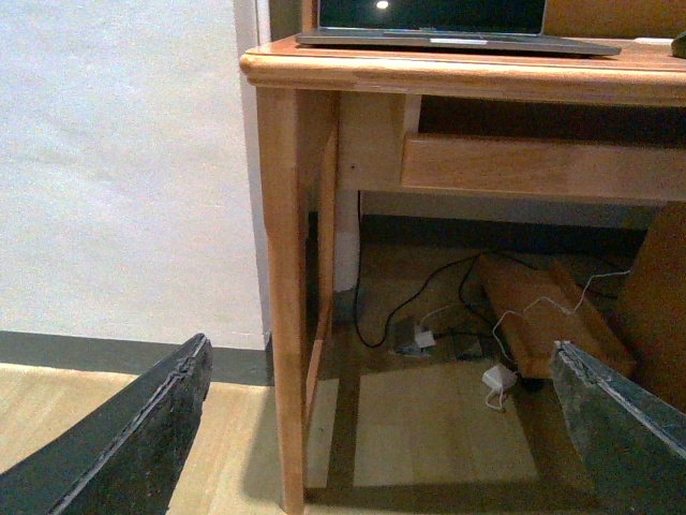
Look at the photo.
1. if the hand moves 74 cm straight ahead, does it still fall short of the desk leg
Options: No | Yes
No
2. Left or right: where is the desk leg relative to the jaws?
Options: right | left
left
